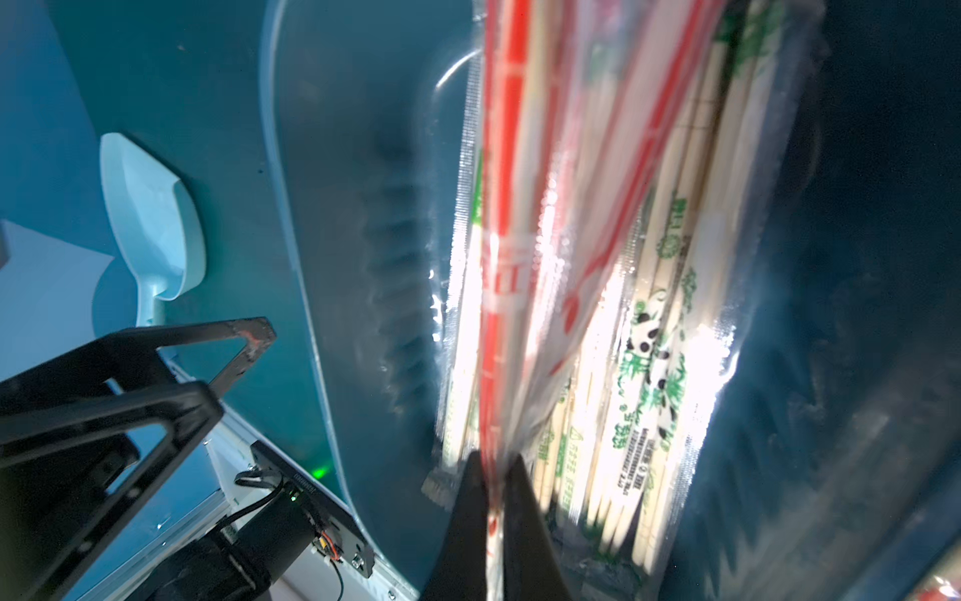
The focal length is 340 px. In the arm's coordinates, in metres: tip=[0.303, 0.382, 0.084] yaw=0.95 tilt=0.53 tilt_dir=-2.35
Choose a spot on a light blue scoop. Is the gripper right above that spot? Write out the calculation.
Light blue scoop: pixel (151, 211)
Going straight down, the gripper lands at: (545, 378)
Gap right in the image ≈ -0.404 m
Gap up in the image ≈ 0.026 m
Image right, in the arm's axes = (cos(yaw), sin(yaw)) = (cos(0.95), sin(0.95)) = (0.582, 0.813)
Image up, in the arm's axes = (-sin(yaw), cos(yaw)) = (-0.813, 0.582)
Move = gap right × image right + gap up × image up = -0.404 × (0.582, 0.813) + 0.026 × (-0.813, 0.582) = (-0.256, -0.313) m
Target = tip + move = (0.303, 0.382) + (-0.256, -0.313) = (0.047, 0.069) m
Length of the move = √((-0.256)² + (-0.313)²) = 0.404 m
Lined up (within 0.02 m)? 0.404 ≥ 0.02, so no
